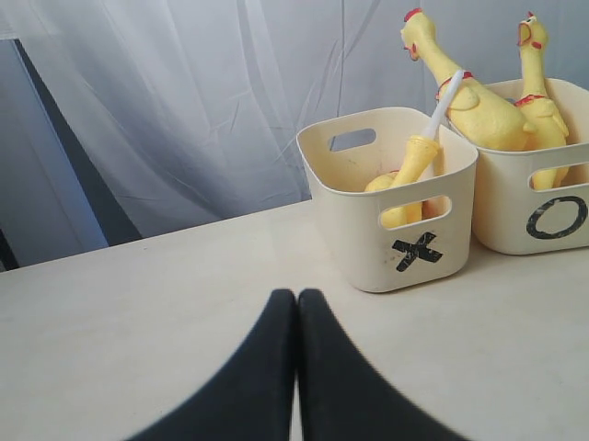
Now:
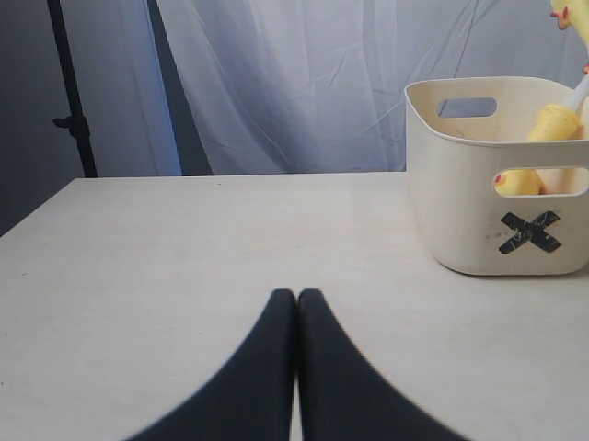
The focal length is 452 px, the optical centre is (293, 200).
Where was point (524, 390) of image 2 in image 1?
[432, 389]
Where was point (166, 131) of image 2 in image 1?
[77, 197]
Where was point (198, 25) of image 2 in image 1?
[89, 93]
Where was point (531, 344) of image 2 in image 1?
[433, 346]
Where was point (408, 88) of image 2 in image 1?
[298, 136]
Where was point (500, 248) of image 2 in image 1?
[397, 268]
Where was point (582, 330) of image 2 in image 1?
[469, 323]
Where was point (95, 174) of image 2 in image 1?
[14, 261]
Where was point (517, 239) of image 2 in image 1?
[408, 258]
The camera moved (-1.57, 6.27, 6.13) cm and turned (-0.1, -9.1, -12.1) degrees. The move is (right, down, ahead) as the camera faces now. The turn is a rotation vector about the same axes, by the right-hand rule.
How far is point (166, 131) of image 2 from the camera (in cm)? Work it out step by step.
Match in image 1: (77, 197)
Lens distortion: small
With the camera's turn undone = (77, 197) rotated by (0.1, 9.1, 12.1) degrees = (164, 161)
Parallax in y = 161 - 131 = 30 px
Pixels from centre = 161 - 200 = -39 px
Depth = (focal length * move down - pixels from centre * move ahead) / parallax = (452 * 6.27 - (-39) * 6.13) / 30 = (2834.04 - (-239.07)) / 30 = 3073.11 / 30 = 102.4 cm
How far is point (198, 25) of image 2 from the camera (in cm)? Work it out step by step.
Match in image 1: (89, 93)
Lens distortion: small
With the camera's turn undone = (89, 93) rotated by (0.1, 9.1, 12.1) degrees = (195, 67)
Parallax in y = 67 - 25 = 42 px
Pixels from centre = 67 - 200 = -133 px
Depth = (focal length * move down - pixels from centre * move ahead) / parallax = (452 * 6.27 - (-133) * 6.13) / 42 = (2834.04 - (-815.29)) / 42 = 3649.33 / 42 = 86.9 cm
